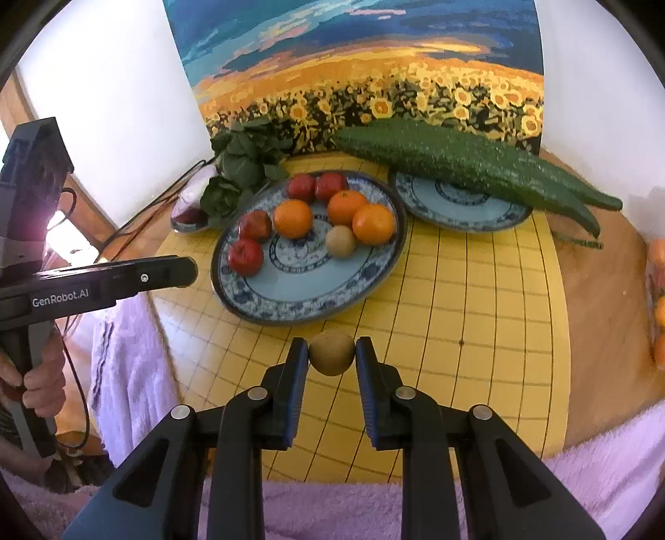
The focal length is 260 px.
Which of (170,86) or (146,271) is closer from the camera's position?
(146,271)

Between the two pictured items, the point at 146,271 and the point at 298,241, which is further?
the point at 298,241

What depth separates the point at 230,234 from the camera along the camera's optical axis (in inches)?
9.48

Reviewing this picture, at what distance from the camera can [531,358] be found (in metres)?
0.123

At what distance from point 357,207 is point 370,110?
0.563 ft

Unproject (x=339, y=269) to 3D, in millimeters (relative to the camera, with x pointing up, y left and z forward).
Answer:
(7, -5, 195)

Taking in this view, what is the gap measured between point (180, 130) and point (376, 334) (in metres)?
0.500

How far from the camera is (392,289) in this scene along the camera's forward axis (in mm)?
180

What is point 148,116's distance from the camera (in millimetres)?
316

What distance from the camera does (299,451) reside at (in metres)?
0.131

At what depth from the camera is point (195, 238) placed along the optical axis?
28.7 cm

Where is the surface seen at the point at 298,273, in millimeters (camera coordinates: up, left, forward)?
(4, 28, 204)

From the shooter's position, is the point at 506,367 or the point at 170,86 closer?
the point at 506,367

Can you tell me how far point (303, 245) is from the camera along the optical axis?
0.220 m

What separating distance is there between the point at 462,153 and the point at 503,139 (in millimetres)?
143

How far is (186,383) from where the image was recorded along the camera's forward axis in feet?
0.576

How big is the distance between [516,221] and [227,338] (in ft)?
0.840
